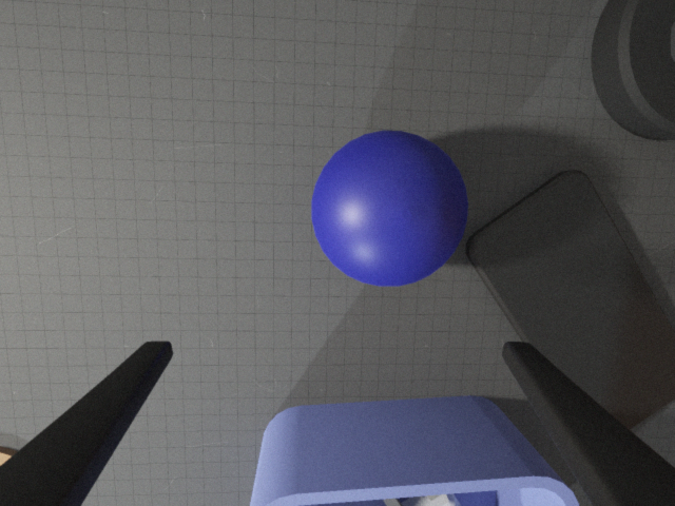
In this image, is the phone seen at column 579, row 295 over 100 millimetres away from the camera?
yes

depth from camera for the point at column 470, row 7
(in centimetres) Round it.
18

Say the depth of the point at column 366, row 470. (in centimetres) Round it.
16

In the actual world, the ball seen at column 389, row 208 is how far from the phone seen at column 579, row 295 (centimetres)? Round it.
14

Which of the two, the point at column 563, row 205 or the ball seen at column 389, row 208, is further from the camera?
point at column 563, row 205

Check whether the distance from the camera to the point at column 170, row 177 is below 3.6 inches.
no

